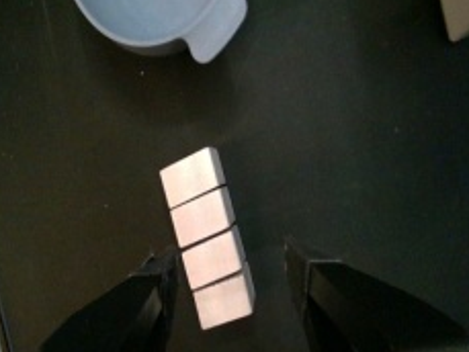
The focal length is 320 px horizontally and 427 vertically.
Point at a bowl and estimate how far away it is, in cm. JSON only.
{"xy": [154, 5], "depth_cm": 25.7}
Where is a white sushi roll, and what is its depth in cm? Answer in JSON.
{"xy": [214, 258], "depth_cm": 22.1}
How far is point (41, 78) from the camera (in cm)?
28.0
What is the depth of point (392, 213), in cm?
23.7
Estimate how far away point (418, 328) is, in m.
0.076
